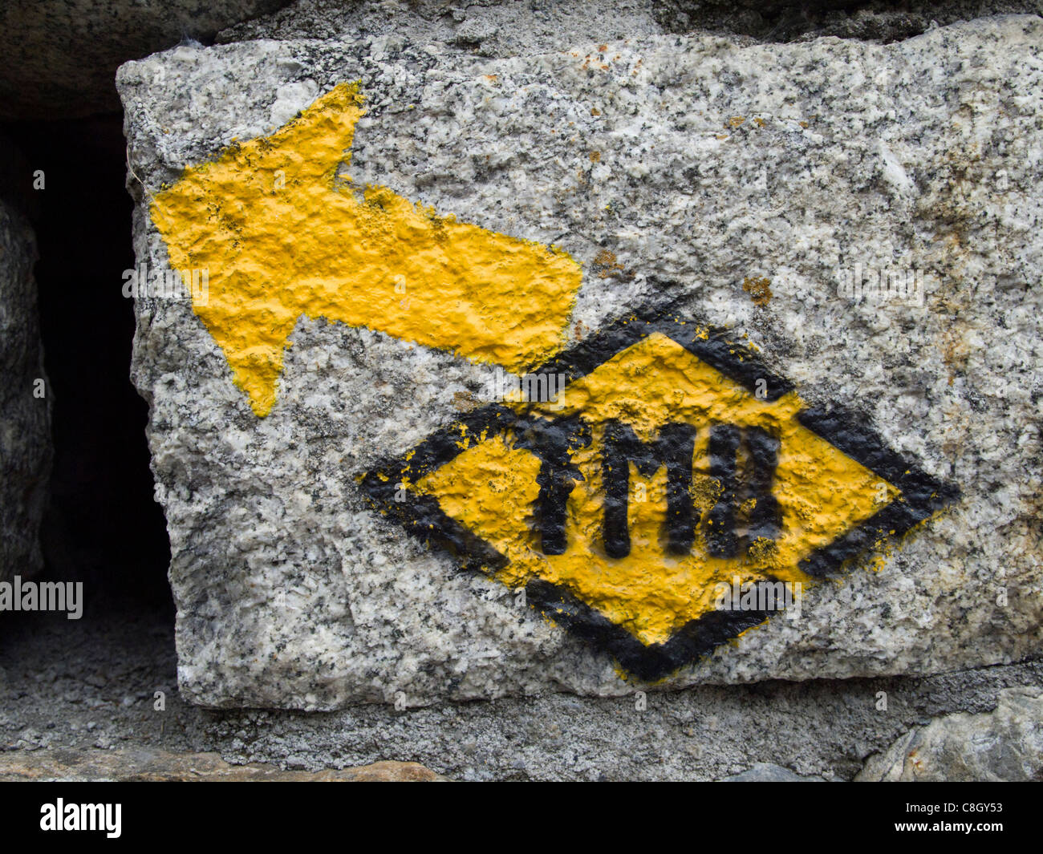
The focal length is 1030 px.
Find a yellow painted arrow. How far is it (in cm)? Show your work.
Pixel: (348, 256)
Edge pixels: (152, 205), (567, 315)
Span in the image = √((567 - 152)² + (315 - 205)²) = 429 px
Actual span ≈ 14.6 cm
Depth = focal length × actual span / span in the image = 1030 × 14.6 / 429 = 35.1 cm
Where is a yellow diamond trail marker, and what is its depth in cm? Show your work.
Pixel: (657, 490)
Edge pixels: (365, 486), (953, 495)
Span in the image = √((953 - 365)² + (495 - 486)²) = 588 px
Actual span ≈ 20.0 cm
Depth = focal length × actual span / span in the image = 1030 × 20.0 / 588 = 35.0 cm
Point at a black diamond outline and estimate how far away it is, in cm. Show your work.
Pixel: (706, 625)
Edge pixels: (372, 503), (952, 487)
Span in the image = √((952 - 372)² + (503 - 487)²) = 580 px
Actual span ≈ 19.7 cm
Depth = focal length × actual span / span in the image = 1030 × 19.7 / 580 = 35.0 cm
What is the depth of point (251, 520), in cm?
35.0
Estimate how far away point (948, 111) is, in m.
0.35
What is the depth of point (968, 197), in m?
0.35
